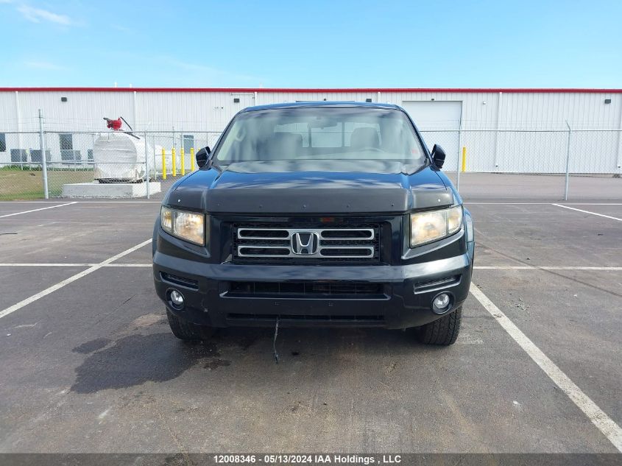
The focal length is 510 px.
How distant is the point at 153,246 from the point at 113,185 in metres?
13.2

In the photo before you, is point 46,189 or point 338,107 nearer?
point 338,107

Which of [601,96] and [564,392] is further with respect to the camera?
[601,96]

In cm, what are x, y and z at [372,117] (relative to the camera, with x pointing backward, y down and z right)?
(-445, -101, 54)

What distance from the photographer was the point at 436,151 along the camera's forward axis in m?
4.17

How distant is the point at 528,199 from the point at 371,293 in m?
13.5

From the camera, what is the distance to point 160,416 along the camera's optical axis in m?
2.85

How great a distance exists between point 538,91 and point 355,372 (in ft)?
101

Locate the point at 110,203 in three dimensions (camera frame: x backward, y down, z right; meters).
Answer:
(-14.30, -0.83, -5.64)

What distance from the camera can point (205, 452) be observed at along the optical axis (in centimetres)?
251

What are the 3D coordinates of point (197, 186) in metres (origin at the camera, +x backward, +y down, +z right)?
(-3.28, -0.30, -0.73)

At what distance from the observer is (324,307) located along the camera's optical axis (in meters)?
2.94

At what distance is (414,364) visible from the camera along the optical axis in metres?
3.49

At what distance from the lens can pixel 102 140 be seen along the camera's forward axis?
1659cm

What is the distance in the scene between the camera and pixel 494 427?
2.72 meters

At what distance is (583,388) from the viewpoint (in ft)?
10.3

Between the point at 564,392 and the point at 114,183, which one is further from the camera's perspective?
the point at 114,183

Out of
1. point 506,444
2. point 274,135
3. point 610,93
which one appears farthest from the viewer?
point 610,93

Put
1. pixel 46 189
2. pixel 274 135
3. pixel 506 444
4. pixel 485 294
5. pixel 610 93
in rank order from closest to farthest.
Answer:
1. pixel 506 444
2. pixel 274 135
3. pixel 485 294
4. pixel 46 189
5. pixel 610 93

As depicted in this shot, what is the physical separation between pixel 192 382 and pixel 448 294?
1.70 m

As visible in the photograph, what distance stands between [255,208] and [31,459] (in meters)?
1.68

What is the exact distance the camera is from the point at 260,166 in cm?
377

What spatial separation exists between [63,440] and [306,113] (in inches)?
123
